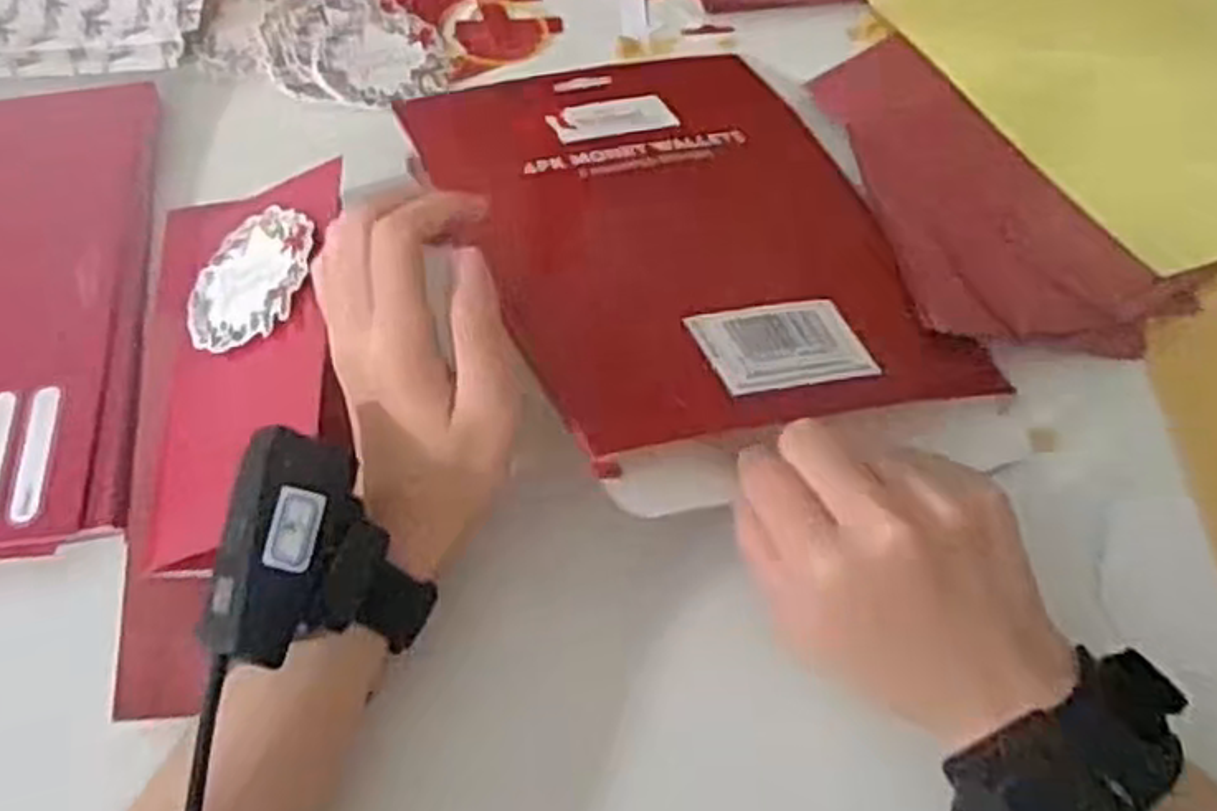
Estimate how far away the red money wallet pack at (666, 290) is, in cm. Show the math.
Edges: (395, 108), (1007, 394)
Actual span ≈ 29.3 cm
Span in pixels = √((1007 − 395)² + (394 − 108)²) = 676 px
Focal length ≈ 1110 px
Depth = focal length × actual span / span in pixels = 1110 × 29.3 / 676 = 48.1 cm
